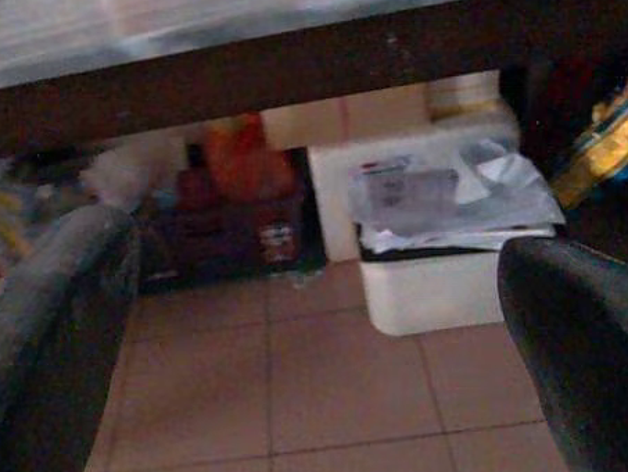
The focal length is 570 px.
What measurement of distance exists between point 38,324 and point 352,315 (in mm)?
1059

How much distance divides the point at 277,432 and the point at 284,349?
0.544ft

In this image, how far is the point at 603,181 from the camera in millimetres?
960

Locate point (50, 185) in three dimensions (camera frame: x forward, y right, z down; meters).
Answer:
(1.028, -0.495, -0.095)

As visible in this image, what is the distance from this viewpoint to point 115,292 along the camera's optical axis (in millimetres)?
86

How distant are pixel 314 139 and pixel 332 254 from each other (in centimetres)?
27.2

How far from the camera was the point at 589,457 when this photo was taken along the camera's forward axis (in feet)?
0.258

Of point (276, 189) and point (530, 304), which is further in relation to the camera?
point (276, 189)

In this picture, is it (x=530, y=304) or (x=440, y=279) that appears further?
(x=440, y=279)

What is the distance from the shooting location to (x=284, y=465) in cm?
91.0

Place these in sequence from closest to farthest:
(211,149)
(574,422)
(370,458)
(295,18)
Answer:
(574,422)
(295,18)
(370,458)
(211,149)

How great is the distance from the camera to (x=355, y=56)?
1.512 ft

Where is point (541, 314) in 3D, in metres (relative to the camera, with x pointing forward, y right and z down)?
(0.091, 0.036, 0.012)

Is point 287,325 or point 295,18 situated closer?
point 295,18

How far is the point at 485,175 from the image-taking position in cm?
92.8

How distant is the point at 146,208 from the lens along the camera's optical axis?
1112mm

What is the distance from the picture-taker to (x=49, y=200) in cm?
102.2

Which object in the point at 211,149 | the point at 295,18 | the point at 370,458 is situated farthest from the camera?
the point at 211,149

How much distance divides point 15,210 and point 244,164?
1.361 ft

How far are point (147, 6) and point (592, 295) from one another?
0.471 metres

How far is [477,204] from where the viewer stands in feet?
2.979

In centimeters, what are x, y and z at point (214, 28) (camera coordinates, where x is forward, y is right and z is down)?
(40.5, -7.4, -15.3)
